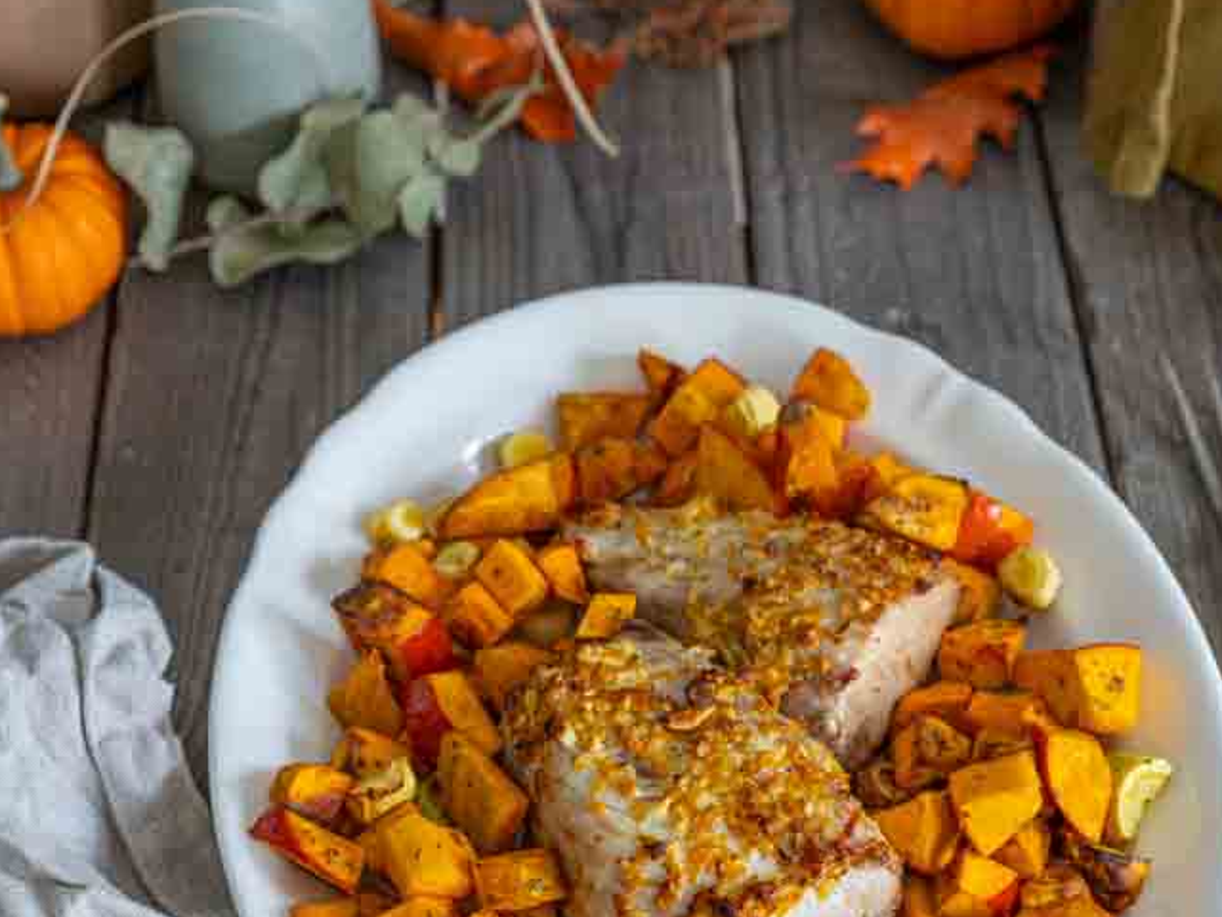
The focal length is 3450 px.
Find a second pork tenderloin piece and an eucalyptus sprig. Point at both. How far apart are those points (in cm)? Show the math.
Second pork tenderloin piece: at (694, 826), depth ≈ 102.2 cm
Eucalyptus sprig: at (312, 184), depth ≈ 130.0 cm
Offset in the image plane ≈ 26.7 cm
Depth offset = 130.0 - 102.2 = 27.8 cm
Straight-line distance = √(offset in the image plane² + depth offset²) = √(26.7² + 27.8²) = 38.5 cm
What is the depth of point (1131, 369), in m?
1.30
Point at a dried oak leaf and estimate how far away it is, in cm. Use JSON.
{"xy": [951, 121], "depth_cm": 137.5}
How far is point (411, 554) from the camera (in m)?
1.12
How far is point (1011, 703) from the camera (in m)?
1.08
